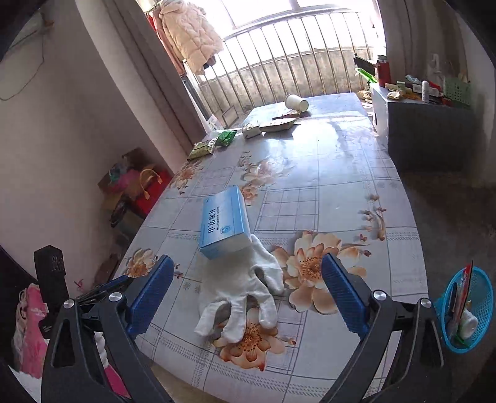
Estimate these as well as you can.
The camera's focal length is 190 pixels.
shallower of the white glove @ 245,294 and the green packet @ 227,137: The white glove.
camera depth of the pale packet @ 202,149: 58.4 centimeters.
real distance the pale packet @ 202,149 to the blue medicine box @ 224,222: 38.1 centimeters.
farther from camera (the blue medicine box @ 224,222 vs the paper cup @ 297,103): The paper cup.
